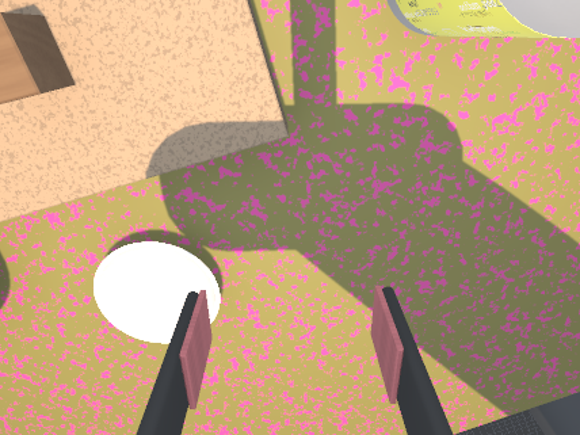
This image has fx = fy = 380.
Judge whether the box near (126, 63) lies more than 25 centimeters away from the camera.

No

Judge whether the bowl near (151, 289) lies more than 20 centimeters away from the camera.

Yes

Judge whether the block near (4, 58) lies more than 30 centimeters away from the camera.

No

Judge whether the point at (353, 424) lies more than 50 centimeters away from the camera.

No

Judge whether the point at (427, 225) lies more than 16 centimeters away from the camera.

Yes

